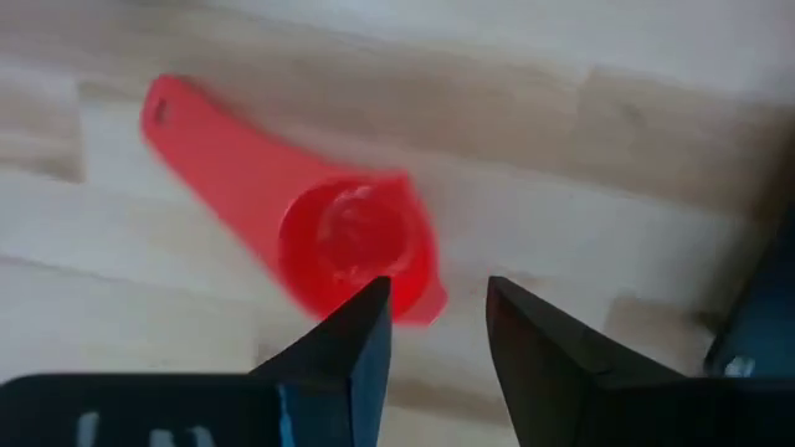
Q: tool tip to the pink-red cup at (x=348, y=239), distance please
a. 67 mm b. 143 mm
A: a
